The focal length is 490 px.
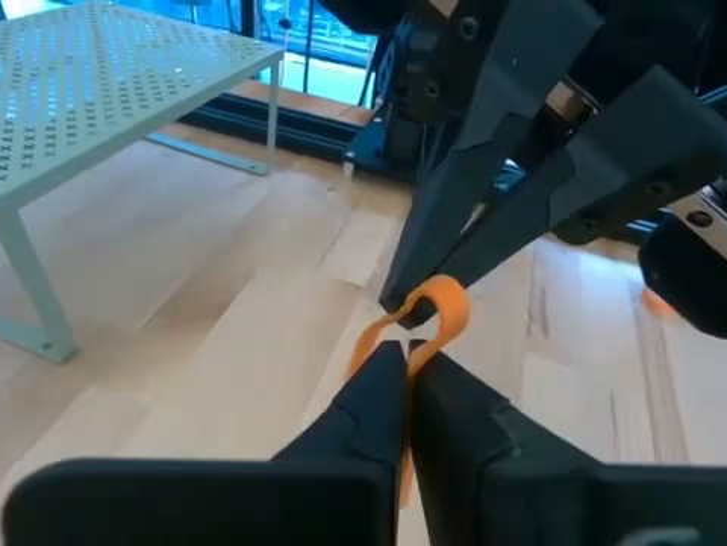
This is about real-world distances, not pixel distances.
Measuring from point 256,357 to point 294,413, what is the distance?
0.055 meters

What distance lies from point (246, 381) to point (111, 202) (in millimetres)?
256

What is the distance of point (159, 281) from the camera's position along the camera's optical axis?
15.82 inches

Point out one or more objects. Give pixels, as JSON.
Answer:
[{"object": "thin orange rubber band", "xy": [439, 310]}]

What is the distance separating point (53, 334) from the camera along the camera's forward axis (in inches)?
12.36

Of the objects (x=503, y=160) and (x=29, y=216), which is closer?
(x=503, y=160)

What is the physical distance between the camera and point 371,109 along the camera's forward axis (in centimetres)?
67.6

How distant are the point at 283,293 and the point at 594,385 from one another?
256 mm

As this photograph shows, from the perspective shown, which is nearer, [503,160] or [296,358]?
[503,160]

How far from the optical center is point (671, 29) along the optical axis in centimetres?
12.0

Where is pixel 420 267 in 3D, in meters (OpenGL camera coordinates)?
(0.012, 0.001, -0.107)

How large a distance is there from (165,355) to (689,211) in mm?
322

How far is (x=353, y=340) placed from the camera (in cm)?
38.1

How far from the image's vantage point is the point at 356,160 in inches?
21.80

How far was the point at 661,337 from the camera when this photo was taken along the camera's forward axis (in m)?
0.428

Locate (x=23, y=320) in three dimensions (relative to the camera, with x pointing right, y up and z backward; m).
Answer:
(-0.250, -0.035, -0.352)

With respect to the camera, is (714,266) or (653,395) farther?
(653,395)

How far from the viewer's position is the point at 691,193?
119mm
